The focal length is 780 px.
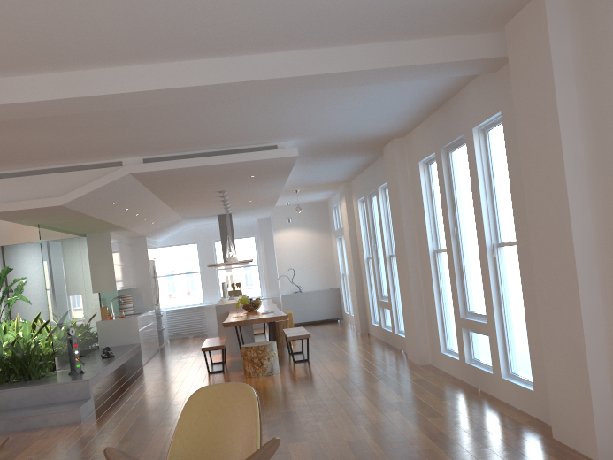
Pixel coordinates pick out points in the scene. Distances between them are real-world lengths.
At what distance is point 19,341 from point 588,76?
7.85m

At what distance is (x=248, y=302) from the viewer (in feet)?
40.3

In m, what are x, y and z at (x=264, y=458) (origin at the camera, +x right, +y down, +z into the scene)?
(-0.21, 1.15, 3.89)

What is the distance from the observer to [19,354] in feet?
30.1

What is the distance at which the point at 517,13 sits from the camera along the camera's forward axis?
16.7 ft

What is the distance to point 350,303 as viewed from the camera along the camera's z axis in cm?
1600

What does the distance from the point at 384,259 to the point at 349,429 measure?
547 cm

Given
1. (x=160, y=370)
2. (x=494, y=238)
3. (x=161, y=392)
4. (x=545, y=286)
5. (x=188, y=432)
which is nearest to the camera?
(x=188, y=432)

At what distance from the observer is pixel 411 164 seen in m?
9.08

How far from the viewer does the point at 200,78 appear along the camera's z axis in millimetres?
5292

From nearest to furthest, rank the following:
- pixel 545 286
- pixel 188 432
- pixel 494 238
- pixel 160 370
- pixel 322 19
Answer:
pixel 188 432 < pixel 322 19 < pixel 545 286 < pixel 494 238 < pixel 160 370

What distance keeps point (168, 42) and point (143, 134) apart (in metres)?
2.46

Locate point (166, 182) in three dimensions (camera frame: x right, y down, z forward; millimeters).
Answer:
(-1682, -567, 9500)

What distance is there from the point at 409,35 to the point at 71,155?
4013 millimetres

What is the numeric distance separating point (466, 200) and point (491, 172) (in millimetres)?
740

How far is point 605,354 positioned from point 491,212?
2261mm

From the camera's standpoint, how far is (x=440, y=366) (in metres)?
8.72

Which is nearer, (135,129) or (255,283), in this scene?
(135,129)

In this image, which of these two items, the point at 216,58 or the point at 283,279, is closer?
the point at 216,58

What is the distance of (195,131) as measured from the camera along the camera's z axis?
737 cm

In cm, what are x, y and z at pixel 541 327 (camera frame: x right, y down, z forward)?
(158, 65, 521)

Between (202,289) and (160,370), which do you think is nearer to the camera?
(160,370)

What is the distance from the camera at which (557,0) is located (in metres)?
4.64
